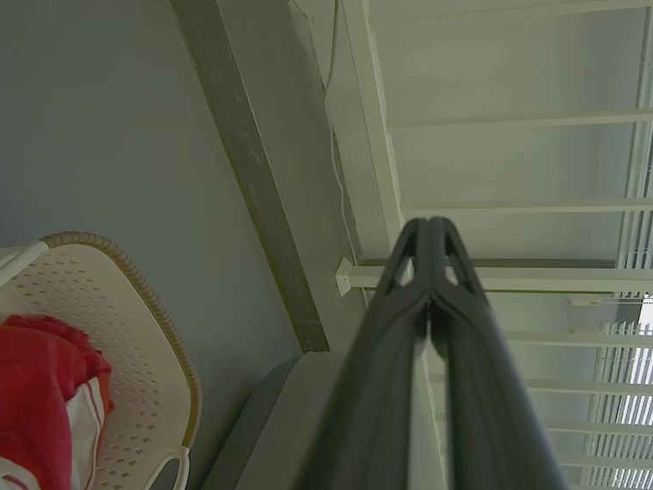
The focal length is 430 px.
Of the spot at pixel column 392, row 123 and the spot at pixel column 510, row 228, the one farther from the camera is the spot at pixel column 510, row 228.
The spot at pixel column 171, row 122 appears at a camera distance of 659 mm.
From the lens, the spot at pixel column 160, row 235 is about 652 mm away.
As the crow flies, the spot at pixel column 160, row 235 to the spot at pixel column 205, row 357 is 220 mm.
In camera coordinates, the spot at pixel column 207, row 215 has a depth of 740 mm.
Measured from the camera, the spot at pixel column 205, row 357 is 745 mm away.
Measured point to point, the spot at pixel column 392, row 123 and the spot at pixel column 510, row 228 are 437 mm apart.
